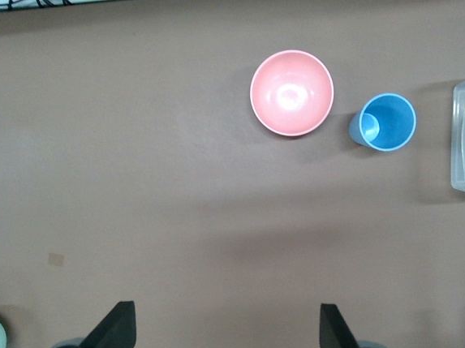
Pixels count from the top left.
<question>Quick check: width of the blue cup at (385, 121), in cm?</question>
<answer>Roughly 8.8 centimetres.</answer>
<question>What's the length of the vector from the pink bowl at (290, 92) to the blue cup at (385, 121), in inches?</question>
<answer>Estimated: 6.7 inches.</answer>
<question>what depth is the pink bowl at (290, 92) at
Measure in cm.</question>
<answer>Approximately 54.8 centimetres.</answer>
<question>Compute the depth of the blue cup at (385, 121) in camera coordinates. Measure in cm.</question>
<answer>Estimated at 53.3 centimetres.</answer>
